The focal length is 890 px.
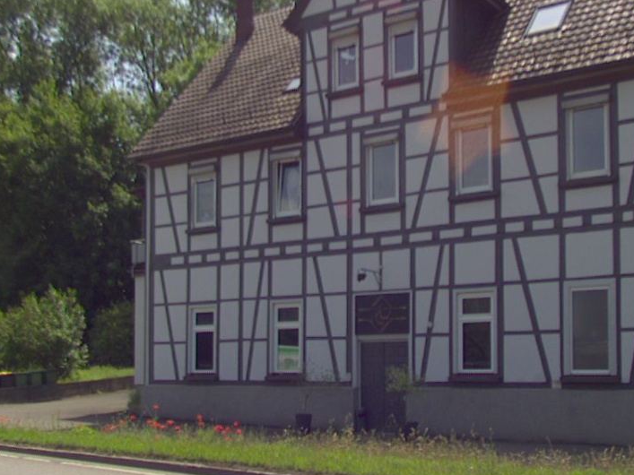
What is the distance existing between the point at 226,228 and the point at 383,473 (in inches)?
701

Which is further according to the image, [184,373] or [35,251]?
[35,251]

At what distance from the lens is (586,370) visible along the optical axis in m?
19.9

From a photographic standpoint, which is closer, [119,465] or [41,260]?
[119,465]

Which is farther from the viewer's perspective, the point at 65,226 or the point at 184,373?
the point at 65,226

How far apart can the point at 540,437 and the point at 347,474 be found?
11923mm

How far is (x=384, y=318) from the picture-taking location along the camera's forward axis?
22931 millimetres

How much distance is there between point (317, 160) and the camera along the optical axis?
2501 cm

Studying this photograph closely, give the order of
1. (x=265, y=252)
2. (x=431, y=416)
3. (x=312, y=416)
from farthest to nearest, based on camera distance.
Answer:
(x=265, y=252) > (x=312, y=416) > (x=431, y=416)

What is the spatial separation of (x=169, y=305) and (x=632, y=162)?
46.9 ft

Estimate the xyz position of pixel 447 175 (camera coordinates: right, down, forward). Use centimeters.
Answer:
(324, -149, 2253)

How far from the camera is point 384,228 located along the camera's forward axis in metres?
23.4

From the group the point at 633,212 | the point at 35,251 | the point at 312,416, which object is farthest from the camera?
the point at 35,251

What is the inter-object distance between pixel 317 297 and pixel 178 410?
5.88m

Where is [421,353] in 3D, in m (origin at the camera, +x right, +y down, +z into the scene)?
(2.63, 2.83, 22.28)

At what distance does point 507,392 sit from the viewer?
20.8m

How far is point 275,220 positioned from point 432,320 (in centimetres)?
579

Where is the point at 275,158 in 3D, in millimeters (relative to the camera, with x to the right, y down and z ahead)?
(-1163, -2140, 25594)

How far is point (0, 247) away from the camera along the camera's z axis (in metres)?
52.8

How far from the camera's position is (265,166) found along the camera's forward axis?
26.0m

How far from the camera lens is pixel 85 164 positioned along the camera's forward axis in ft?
166

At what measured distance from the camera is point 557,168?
823 inches

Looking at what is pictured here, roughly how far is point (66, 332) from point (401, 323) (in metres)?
18.0
